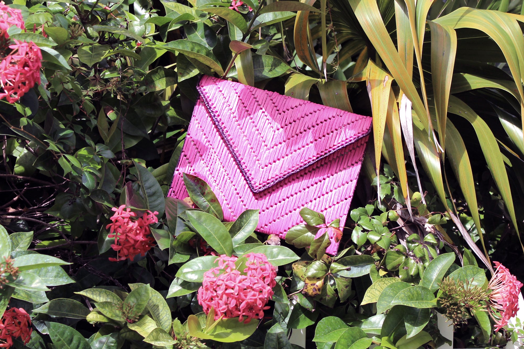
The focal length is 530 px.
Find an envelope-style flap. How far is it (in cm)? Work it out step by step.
Position in the image: (275, 129)
Opposite edges: (208, 112), (366, 134)
Size in pixels = √((366 − 208)² + (134 − 112)²) = 160 px
Real size ≈ 26.6 cm
Depth = focal length × real size ÷ size in pixels = 530 × 26.6 ÷ 160 = 88.1 cm
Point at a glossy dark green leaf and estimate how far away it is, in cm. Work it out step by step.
Position in the image: (276, 254)
Opposite edges: (247, 251), (297, 259)
Size in pixels = √((297 − 247)² + (259 − 251)²) = 51 px
Real size ≈ 7.6 cm
Depth = focal length × real size ÷ size in pixels = 530 × 7.6 ÷ 51 = 79.0 cm
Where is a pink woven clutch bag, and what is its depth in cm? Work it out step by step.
Position in the image: (271, 154)
Opposite edges: (186, 136), (358, 173)
Size in pixels = √((358 − 186)² + (173 − 136)²) = 176 px
Real size ≈ 29.0 cm
Depth = focal length × real size ÷ size in pixels = 530 × 29.0 ÷ 176 = 87.3 cm
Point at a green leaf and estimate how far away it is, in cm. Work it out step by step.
Position in the image: (195, 53)
Opposite edges: (158, 45), (223, 70)
Size in pixels = √((223 − 158)² + (70 − 45)²) = 70 px
Real size ≈ 11.9 cm
Depth = focal length × real size ÷ size in pixels = 530 × 11.9 ÷ 70 = 90.1 cm
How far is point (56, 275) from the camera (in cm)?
72.6
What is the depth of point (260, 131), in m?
0.886
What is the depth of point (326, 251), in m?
0.842
